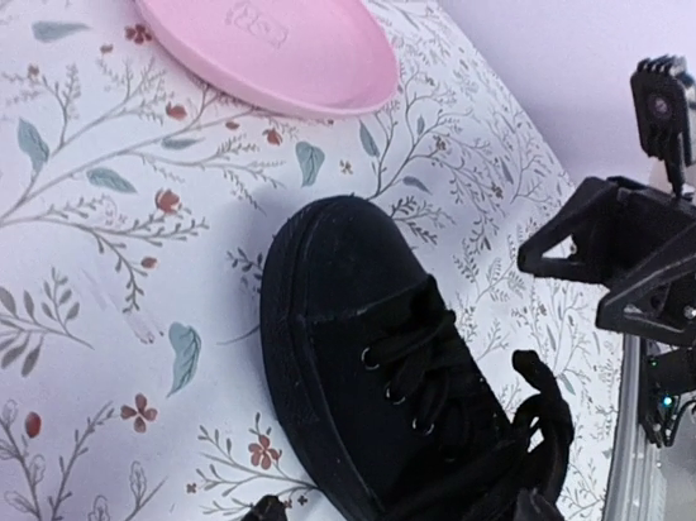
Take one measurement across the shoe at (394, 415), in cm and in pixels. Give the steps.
Real size ≈ 8.1 cm
Edges: (318, 485), (467, 350)
Apparent size = √((467 − 318)² + (485 − 350)²) = 201 px
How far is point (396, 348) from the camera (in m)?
0.16
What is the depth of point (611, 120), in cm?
55.4
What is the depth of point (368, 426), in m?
0.15
